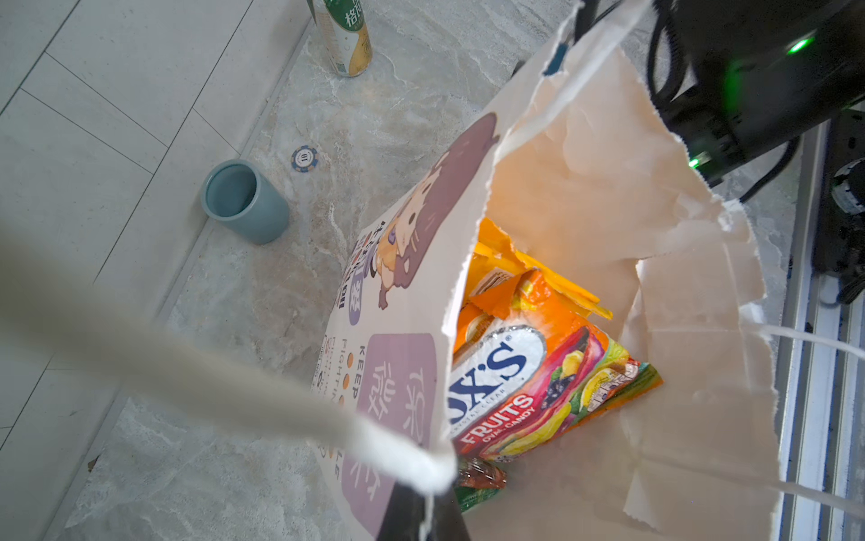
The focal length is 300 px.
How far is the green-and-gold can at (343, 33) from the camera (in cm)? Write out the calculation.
True size ≈ 6.3 cm
Opposite edges: (324, 41), (366, 25)
Size in pixels = √((366 - 324)² + (41 - 25)²) = 45 px
Depth = focal length × true size / size in pixels = 300 × 6.3 / 45 = 42.0 cm
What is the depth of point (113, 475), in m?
0.37
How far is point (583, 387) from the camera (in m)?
0.18
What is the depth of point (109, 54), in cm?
32.3
